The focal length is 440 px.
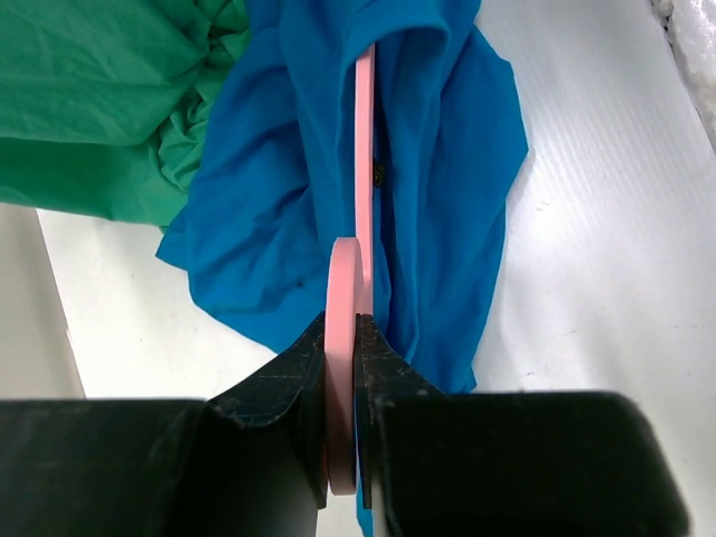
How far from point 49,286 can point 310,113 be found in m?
0.517

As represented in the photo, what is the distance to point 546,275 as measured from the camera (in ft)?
0.978

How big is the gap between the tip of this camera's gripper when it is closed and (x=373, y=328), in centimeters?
2.8

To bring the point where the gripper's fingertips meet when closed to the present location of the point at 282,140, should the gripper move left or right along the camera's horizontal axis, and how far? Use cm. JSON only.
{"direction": "left", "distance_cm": 5.8}

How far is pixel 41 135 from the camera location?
0.384m

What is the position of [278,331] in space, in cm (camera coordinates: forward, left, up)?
(39.9, 7.6, -5.2)

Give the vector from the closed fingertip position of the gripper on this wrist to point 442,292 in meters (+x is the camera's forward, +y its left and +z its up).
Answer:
(0.138, -0.059, 0.005)

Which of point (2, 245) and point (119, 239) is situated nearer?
point (119, 239)

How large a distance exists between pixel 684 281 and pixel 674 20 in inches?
6.01

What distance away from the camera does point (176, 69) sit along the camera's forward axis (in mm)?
361

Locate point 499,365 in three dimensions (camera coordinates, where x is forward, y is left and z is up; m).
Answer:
(0.318, -0.101, -0.066)

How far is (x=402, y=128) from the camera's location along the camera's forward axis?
240mm

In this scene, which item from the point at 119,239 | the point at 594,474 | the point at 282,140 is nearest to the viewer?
the point at 594,474

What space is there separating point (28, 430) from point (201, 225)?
14.52 inches

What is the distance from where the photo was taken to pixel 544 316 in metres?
0.301

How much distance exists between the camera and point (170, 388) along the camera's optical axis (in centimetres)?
49.4

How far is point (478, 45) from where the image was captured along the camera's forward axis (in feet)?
0.951

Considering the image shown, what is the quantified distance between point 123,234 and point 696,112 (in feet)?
1.780

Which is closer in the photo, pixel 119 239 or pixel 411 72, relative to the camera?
pixel 411 72

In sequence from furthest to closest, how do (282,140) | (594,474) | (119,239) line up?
(119,239) > (282,140) > (594,474)

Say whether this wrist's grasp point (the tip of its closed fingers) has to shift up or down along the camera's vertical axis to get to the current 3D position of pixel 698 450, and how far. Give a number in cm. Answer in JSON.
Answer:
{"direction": "down", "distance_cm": 9.1}

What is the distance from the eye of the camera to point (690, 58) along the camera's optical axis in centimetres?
25.0

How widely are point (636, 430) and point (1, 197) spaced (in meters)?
0.549

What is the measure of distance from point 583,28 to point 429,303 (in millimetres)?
201

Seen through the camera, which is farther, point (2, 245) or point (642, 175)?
point (2, 245)

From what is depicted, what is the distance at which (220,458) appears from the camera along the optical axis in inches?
1.62

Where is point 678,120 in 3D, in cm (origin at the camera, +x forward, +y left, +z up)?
(25.6, -18.8, 9.1)
